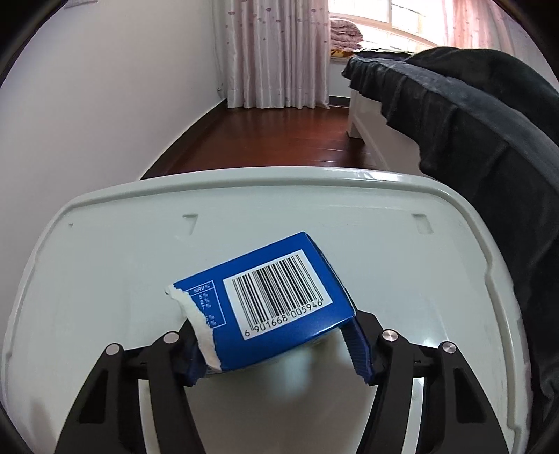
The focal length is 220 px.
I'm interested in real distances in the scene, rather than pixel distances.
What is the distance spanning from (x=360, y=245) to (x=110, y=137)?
0.891 m

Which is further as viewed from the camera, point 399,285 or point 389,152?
point 389,152

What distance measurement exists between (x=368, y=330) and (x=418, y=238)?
0.440 feet

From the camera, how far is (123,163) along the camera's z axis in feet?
2.131

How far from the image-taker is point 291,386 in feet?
0.351

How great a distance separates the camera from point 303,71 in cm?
124.7

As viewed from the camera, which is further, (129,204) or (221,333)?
(129,204)

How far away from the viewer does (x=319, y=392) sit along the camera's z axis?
0.104m

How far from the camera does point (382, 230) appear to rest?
177mm

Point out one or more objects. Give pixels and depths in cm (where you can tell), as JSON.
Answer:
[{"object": "white wall", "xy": [105, 98]}, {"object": "torn blue carton", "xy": [266, 304], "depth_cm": 8.2}, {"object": "white table", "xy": [402, 279], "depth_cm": 14.6}, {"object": "dark blanket", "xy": [472, 115]}]

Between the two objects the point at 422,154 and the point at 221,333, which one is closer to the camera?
the point at 221,333

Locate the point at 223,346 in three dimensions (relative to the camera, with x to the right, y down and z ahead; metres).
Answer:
(-0.022, 0.039, 0.072)

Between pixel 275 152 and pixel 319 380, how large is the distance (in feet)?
3.596

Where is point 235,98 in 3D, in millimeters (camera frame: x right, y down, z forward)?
(-379, -1182, 1449)

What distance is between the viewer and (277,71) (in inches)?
49.16

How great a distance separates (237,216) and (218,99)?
1.750 m

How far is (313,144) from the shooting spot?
1103mm

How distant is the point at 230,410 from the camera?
0.318ft
